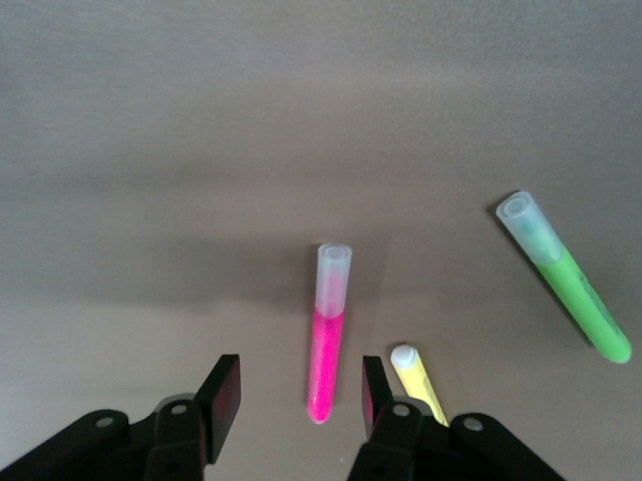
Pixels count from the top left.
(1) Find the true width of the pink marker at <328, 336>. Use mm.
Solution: approx. 15 millimeters
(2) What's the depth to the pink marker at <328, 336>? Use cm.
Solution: approx. 20.5 centimeters
